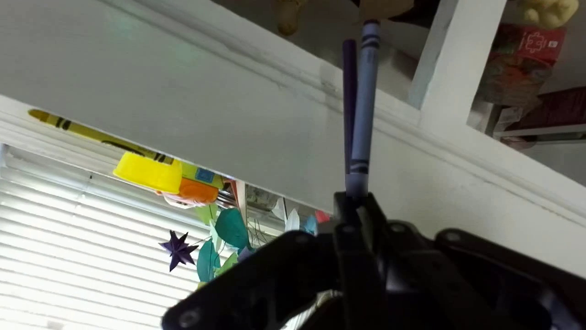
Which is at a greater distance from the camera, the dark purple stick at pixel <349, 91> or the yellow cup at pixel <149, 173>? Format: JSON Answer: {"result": "yellow cup"}
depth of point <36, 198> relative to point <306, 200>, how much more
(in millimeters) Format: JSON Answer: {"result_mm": 356}
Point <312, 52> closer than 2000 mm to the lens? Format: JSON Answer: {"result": true}
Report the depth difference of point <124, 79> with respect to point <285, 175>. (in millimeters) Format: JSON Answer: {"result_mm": -28}
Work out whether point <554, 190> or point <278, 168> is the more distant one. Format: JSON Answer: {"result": "point <554, 190>"}
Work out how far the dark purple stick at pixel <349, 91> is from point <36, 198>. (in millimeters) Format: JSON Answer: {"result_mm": 609}
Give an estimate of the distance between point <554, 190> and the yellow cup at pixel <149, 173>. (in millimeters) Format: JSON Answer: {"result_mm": 351}
